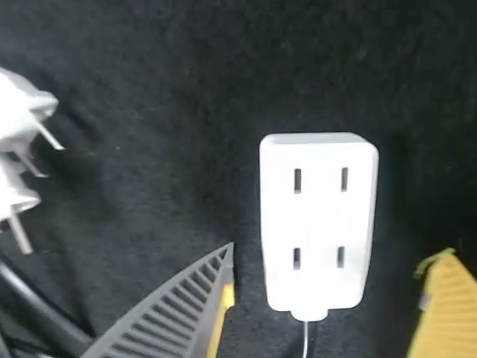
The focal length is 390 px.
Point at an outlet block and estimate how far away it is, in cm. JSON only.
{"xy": [317, 193], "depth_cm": 10.8}
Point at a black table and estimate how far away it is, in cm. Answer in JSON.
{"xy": [164, 47], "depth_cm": 11.7}
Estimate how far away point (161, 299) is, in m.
0.100
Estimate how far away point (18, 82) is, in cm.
12.3
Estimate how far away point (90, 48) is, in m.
0.121
